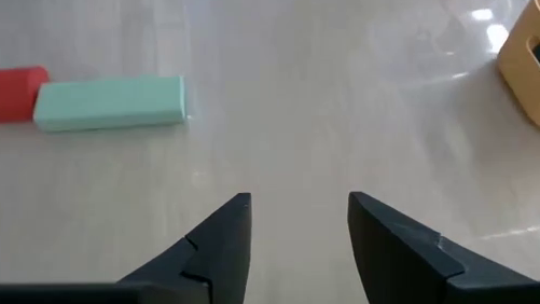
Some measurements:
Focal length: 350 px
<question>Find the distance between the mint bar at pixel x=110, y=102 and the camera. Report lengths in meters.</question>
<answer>About 0.221 m.</answer>
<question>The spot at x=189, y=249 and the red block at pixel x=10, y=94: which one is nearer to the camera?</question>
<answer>Looks like the spot at x=189, y=249.</answer>
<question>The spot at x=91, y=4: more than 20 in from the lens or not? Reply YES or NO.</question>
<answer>NO</answer>
